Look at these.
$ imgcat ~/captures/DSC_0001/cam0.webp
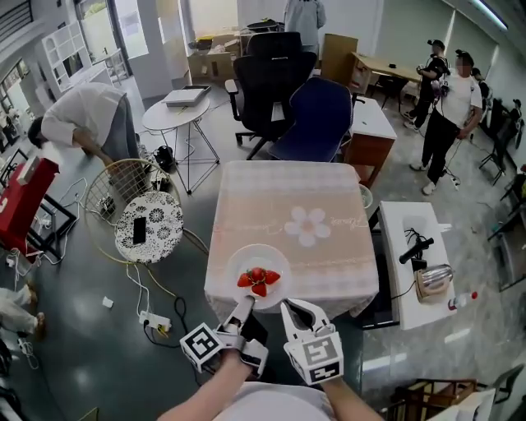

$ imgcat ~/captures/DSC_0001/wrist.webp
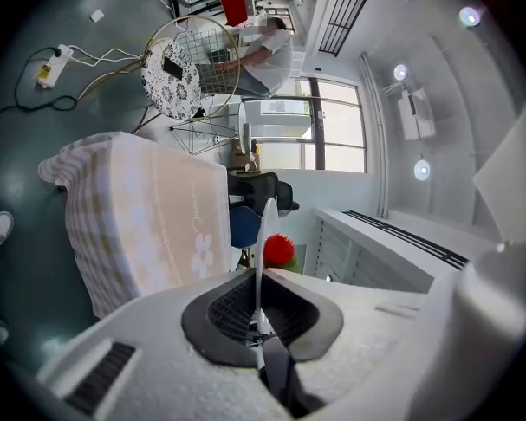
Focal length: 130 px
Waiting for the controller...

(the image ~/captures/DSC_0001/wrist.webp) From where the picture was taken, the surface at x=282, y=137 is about 11.6 feet away.
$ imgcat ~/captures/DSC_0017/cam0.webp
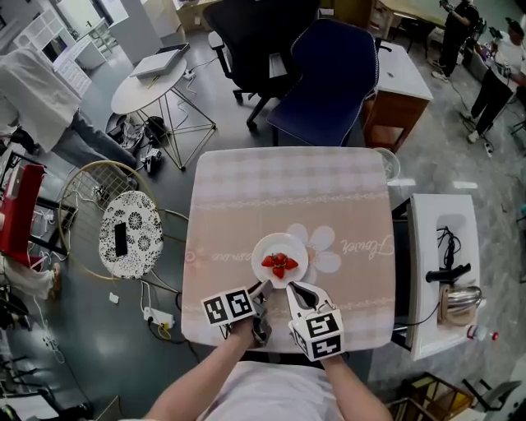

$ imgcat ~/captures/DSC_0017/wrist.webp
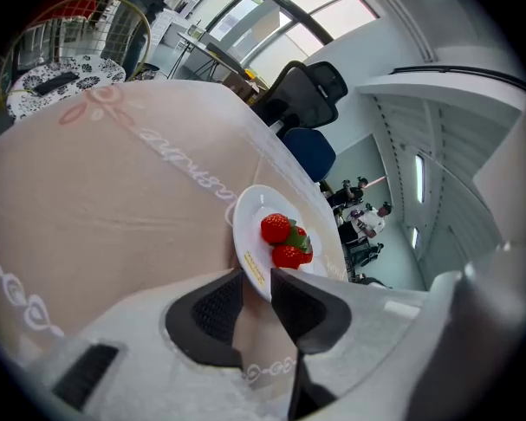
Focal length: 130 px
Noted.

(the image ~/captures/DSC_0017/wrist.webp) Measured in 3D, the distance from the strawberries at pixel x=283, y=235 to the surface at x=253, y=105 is 3.5 feet.
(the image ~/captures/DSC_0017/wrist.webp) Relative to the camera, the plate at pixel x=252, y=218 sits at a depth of 0.5 feet.
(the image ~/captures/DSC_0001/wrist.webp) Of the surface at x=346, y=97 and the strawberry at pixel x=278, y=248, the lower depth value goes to the strawberry at pixel x=278, y=248.
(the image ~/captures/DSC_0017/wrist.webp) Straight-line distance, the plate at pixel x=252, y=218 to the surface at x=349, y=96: 12.6 feet.
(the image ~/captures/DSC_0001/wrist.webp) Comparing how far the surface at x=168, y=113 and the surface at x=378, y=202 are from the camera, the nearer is the surface at x=168, y=113.
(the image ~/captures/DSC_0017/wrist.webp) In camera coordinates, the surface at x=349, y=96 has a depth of 6.8 feet.
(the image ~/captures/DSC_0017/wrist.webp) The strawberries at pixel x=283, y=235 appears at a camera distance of 0.4 feet.
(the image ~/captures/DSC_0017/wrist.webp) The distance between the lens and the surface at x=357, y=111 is 7.4 feet.
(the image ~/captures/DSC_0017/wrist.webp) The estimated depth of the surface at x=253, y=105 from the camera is 2.7 feet.
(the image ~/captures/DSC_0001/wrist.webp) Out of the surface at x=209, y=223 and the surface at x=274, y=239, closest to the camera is the surface at x=274, y=239.
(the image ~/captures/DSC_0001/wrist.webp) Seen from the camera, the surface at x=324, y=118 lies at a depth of 11.8 feet.
